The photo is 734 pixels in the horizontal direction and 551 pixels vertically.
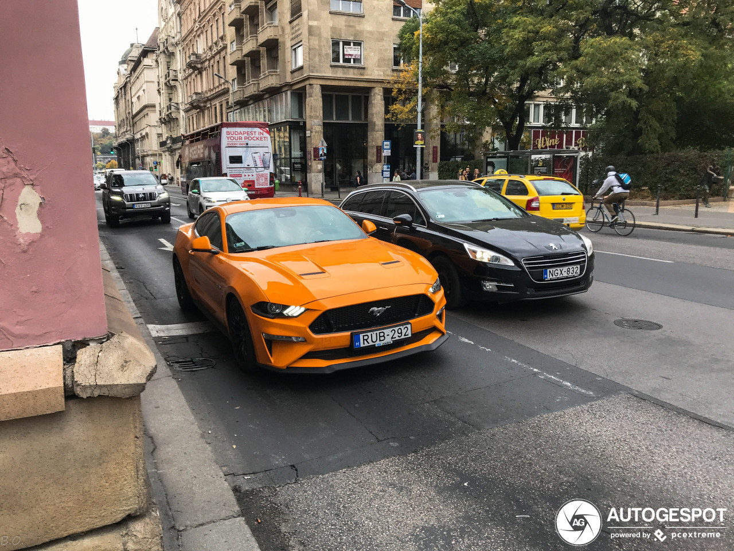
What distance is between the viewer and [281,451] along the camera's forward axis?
3.99 metres

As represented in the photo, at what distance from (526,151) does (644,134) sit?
692 centimetres

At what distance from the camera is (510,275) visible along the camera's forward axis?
278 inches

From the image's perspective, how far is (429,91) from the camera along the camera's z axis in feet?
118

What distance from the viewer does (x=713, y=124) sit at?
102 feet

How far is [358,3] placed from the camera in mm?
42875

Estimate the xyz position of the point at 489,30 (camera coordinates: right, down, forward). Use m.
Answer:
(6.42, -12.82, 30.88)

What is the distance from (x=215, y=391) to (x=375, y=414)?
59.1 inches

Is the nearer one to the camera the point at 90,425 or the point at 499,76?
the point at 90,425

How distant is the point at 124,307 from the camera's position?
10.7ft

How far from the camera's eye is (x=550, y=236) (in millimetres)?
7582

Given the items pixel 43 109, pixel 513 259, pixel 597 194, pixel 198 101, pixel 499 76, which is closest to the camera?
pixel 43 109

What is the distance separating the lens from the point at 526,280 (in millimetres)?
7039

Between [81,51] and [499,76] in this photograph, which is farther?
[499,76]

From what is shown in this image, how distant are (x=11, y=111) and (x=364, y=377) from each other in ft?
12.2

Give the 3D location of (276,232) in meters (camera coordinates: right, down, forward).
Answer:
(-0.98, -0.46, 6.35)

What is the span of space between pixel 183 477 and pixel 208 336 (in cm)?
342

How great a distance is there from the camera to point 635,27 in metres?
27.5

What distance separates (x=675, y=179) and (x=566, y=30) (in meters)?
8.41

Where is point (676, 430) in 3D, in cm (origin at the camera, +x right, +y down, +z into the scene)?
(219, 110, 416)

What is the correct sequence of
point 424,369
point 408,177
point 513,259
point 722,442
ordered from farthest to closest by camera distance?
point 408,177, point 513,259, point 424,369, point 722,442

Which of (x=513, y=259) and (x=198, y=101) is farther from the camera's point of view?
(x=198, y=101)

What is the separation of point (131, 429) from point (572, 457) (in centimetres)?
272
